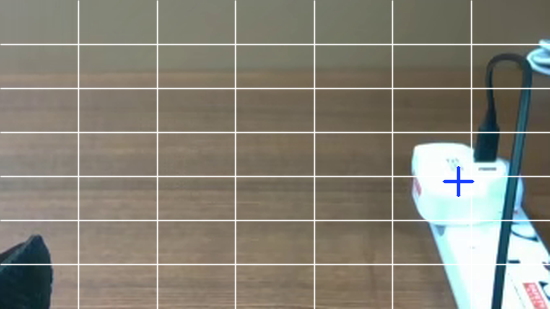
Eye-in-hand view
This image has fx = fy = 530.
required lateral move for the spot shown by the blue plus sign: right
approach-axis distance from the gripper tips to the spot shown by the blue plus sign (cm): 21.7
